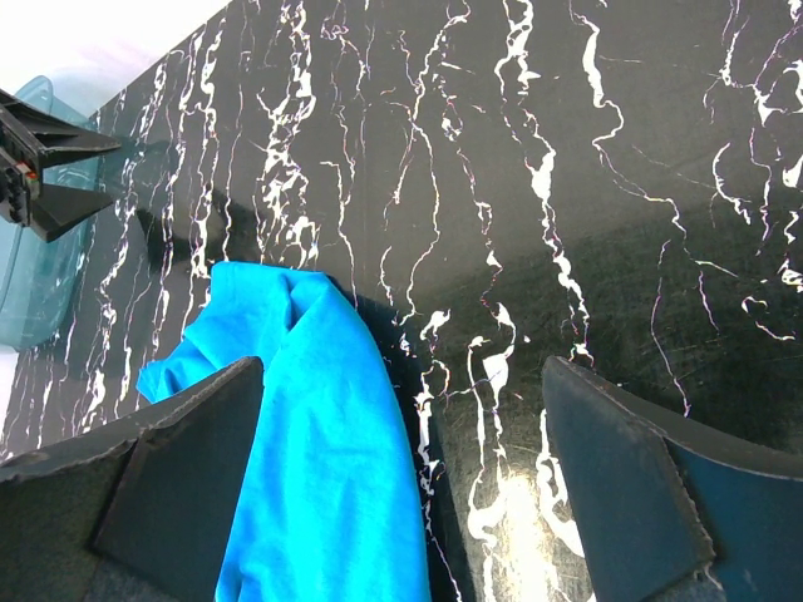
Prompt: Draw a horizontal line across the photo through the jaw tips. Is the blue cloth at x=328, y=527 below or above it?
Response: Below.

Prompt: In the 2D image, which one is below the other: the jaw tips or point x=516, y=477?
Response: Point x=516, y=477.

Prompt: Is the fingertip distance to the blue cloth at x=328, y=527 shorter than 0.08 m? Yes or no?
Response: No.

